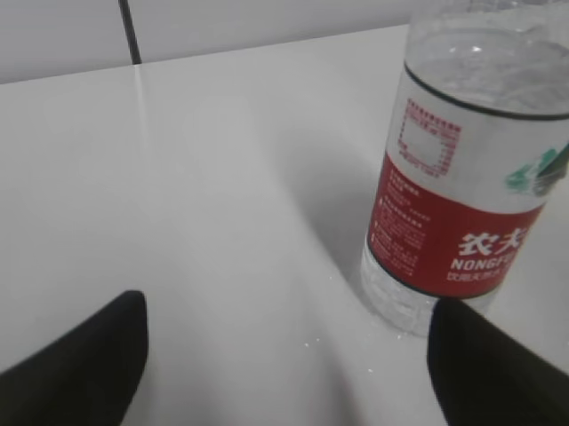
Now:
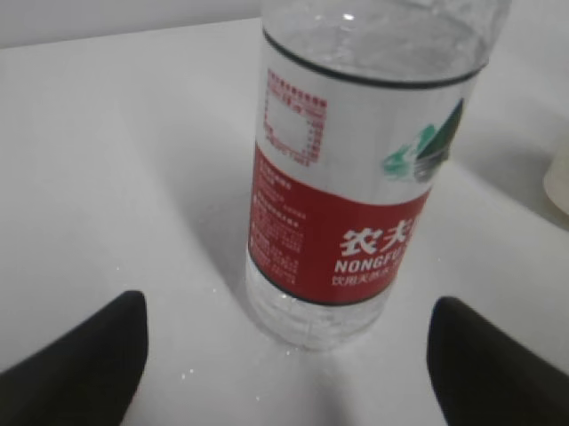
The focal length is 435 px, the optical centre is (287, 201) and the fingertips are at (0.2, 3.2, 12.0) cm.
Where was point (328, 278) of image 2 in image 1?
[444, 273]
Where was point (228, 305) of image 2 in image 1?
[343, 291]
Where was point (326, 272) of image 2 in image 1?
[443, 267]
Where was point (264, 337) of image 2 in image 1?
[376, 321]
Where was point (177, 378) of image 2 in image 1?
[301, 345]
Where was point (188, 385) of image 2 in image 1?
[310, 352]
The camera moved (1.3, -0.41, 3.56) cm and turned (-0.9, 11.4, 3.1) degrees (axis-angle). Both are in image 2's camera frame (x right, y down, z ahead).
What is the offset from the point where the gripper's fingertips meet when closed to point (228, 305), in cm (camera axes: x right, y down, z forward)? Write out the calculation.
Match in image 1: (343, 291)
Lens distortion: small
Corrected for the turn = (343, 291) rotated by (0.9, -11.4, -3.1) degrees = (261, 283)
Parallax in x = 261 - 228 = 33 px
Pixels from centre = 261 - 287 = -26 px
Depth = (focal length × move right - pixels from centre × move ahead) / parallax = (435 × 1.3 - (-26) × 3.56) / 33 = (565.5 - (-92.56)) / 33 = 658.06 / 33 = 19.9 cm
Right of the camera = (x - centre x) × depth / focal length = (228 - 287) × 19.9 / 435 = -2.7 cm
Down from the camera = (y - centre y) × depth / focal length = (305 - 201) × 19.9 / 435 = 4.8 cm
Offset = (right, down, depth) - fingertips = (-2.7, 4.8, 19.9) - (0.2, 3.2, 12.0) = (-2.9, 1.6, 7.9) cm
Between the fingers? no
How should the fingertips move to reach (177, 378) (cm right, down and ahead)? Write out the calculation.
Match in image 1: (301, 345)
Lens distortion: small
Corrected for the turn = (301, 345) rotated by (0.9, -11.4, -3.1) degrees = (222, 340)
Parallax in x = 222 - 177 = 45 px
Pixels from centre = 222 - 287 = -65 px
Depth = (focal length × move right - pixels from centre × move ahead) / parallax = (435 × 1.3 - (-65) × 3.56) / 45 = (565.5 - (-231.4)) / 45 = 796.9 / 45 = 17.7 cm
Right of the camera = (x - centre x) × depth / focal length = (177 - 287) × 17.7 / 435 = -4.5 cm
Down from the camera = (y - centre y) × depth / focal length = (378 - 201) × 17.7 / 435 = 7.2 cm
Offset = (right, down, depth) - fingertips = (-4.5, 7.2, 17.7) - (0.2, 3.2, 12.0) = (-4.7, 4.0, 5.7) cm
Between the fingers? no
